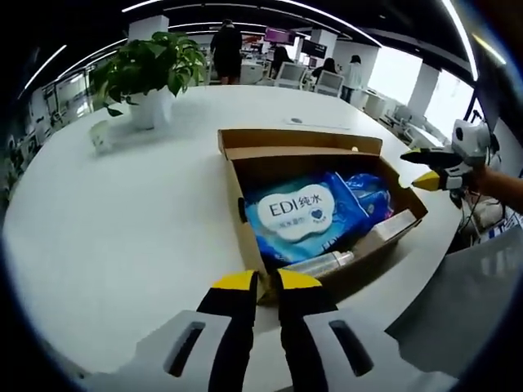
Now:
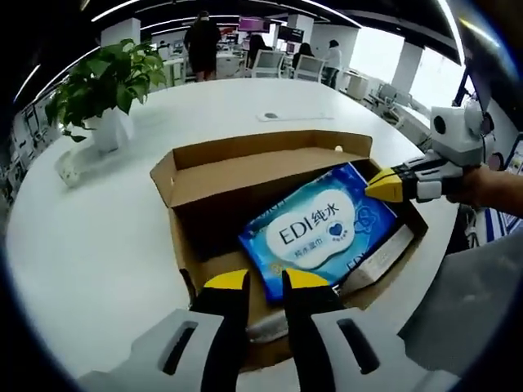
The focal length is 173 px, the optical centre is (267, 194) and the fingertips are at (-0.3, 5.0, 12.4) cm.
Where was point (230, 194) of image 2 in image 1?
[270, 162]
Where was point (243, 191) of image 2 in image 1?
[280, 161]
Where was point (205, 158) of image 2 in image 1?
[247, 143]
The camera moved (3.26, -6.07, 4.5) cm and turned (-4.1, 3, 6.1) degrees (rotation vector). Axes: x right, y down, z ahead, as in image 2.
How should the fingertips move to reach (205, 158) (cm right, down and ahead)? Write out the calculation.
Same point in image 1: (247, 143)
Lens distortion: small
Without the rotation = (247, 143) rotated by (4.1, -3, -6.1) degrees = (231, 132)
Shift in x = 231 - 205 = 26 px
Pixels from centre = 231 - 267 = -36 px
Depth = (focal length × move right - pixels from centre × move ahead) / shift = (173 × 3.26 - (-36) × 4.5) / 26 = (563.98 - (-162)) / 26 = 725.98 / 26 = 27.9 cm
Right of the camera ≈ -10.6 cm
Down from the camera ≈ -6.1 cm
Offset = (right, down, depth) - fingertips = (-10.6, -6.1, 27.9) - (-0.3, 5.0, 12.4) = (-10.3, -11.1, 15.5) cm
Would closing now pinch that exact spot? no
